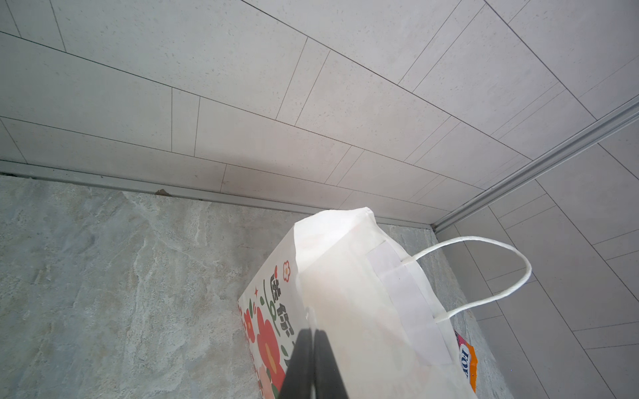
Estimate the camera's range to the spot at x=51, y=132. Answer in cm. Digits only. 34.2
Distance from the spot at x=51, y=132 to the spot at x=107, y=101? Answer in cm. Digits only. 11.3
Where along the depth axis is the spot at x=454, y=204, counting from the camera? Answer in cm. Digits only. 76.2
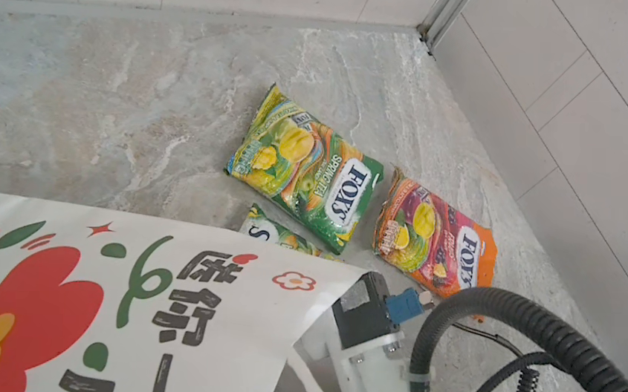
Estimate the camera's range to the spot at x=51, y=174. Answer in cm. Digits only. 45.3
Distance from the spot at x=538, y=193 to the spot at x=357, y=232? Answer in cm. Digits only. 35.0
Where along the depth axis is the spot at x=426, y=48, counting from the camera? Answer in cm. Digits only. 81.3
